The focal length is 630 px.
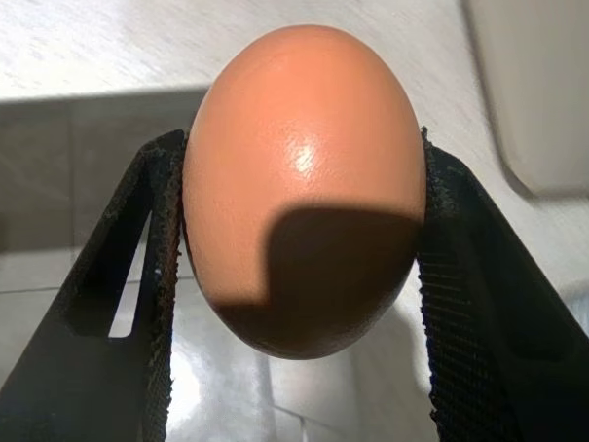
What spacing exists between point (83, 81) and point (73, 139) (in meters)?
0.935

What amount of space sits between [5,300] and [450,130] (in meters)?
1.023

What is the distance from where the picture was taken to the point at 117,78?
384 mm

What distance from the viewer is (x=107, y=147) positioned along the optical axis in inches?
49.80

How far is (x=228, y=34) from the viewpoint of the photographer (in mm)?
403

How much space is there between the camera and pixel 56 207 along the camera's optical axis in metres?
1.220

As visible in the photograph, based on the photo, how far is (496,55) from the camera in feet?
1.255

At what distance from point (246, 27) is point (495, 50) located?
15.6 centimetres

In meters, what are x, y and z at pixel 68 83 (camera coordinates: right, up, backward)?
(-0.143, 0.087, -0.378)

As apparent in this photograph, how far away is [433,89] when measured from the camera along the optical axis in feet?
1.365

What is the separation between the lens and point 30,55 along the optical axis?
0.378 meters

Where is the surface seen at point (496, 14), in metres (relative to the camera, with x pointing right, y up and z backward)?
(0.118, 0.123, -0.375)

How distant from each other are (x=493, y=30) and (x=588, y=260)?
15.2cm

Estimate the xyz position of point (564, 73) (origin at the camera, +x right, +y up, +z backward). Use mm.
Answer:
(134, 75, -323)

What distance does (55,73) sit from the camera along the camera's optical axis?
379 millimetres

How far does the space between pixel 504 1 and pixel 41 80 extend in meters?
0.283

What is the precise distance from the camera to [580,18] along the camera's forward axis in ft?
1.001
